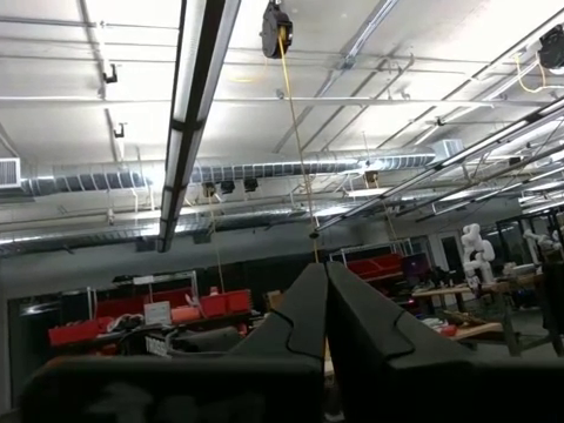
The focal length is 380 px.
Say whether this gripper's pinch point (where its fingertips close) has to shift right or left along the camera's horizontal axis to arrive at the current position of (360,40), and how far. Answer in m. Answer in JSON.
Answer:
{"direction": "right", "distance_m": 0.575}

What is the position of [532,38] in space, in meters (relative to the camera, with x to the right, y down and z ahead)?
(2.147, -1.482, 3.197)

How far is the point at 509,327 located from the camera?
10.947 feet

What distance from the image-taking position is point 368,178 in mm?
5254

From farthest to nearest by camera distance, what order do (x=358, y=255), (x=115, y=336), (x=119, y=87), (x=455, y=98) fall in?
(x=358, y=255) → (x=455, y=98) → (x=119, y=87) → (x=115, y=336)

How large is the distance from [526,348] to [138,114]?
413.1cm

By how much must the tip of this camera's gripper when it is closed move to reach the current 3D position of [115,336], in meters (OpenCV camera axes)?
(-0.922, 0.667, 1.969)

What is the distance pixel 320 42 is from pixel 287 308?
3072mm

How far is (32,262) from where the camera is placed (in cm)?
522.1

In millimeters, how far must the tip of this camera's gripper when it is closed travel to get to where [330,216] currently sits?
5380

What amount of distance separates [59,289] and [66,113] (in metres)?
3.034

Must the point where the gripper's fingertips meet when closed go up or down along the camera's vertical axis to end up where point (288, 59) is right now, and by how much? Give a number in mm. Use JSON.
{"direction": "up", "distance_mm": 1207}

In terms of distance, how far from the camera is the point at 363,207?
5388mm

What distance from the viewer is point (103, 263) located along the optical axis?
5.267 metres

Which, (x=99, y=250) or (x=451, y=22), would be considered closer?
(x=451, y=22)

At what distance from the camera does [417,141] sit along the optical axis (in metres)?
4.819

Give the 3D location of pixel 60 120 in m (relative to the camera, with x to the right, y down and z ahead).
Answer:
(-1.832, -0.754, 3.146)

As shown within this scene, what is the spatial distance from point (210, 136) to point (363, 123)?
1.653 metres

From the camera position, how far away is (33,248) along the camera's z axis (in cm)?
498.5

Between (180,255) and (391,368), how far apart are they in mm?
5406

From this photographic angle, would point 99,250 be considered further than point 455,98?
Yes

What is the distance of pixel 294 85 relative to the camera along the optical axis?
3.288m

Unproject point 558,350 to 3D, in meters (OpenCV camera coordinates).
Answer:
(2.526, 1.270, 3.393)

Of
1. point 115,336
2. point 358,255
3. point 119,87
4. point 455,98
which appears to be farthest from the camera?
point 358,255

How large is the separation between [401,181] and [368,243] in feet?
3.296

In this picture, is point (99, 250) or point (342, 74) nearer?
point (342, 74)

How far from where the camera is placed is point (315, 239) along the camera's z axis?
524.5cm
